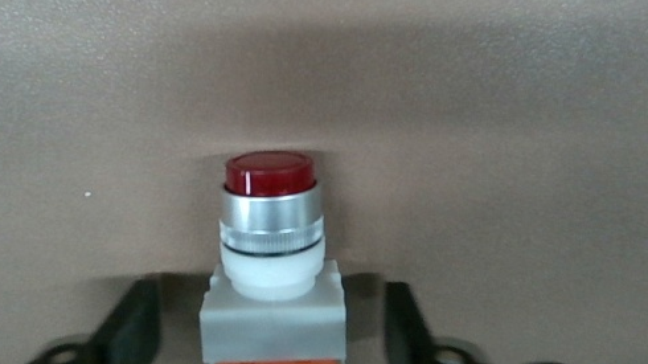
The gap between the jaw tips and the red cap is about 2.4 inches.
